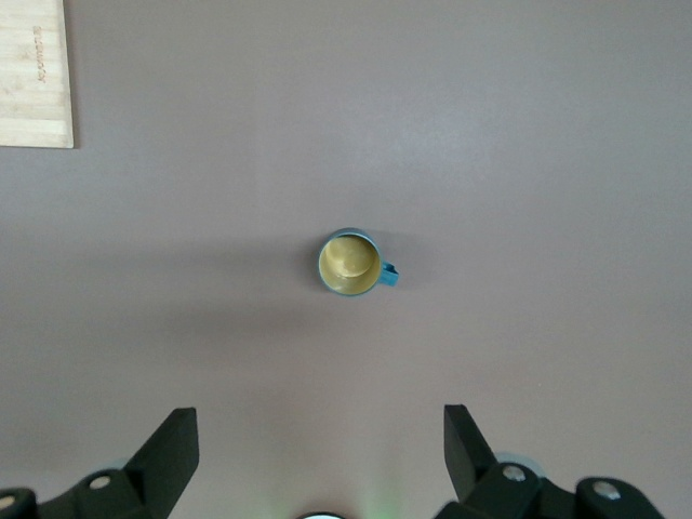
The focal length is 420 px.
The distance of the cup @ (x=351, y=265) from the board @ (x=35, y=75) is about 0.504 m.
